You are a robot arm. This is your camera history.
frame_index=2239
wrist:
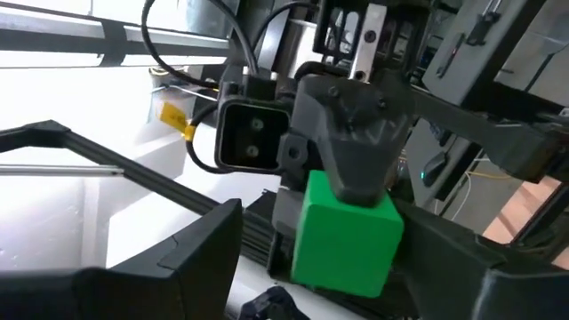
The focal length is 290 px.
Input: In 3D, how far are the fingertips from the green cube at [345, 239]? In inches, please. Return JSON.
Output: {"value_in": 0.9}
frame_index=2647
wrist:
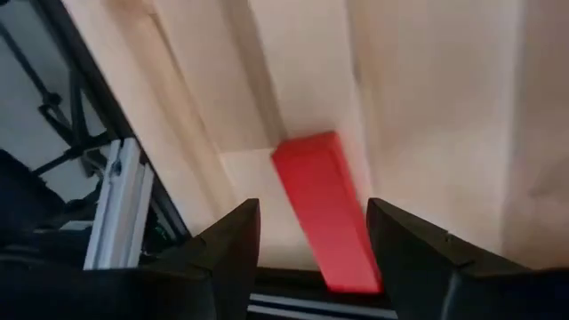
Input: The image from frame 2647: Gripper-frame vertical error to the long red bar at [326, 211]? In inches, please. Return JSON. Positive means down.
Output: {"down_in": 0.6}
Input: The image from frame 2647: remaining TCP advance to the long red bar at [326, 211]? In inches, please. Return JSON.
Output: {"value_in": 1.0}
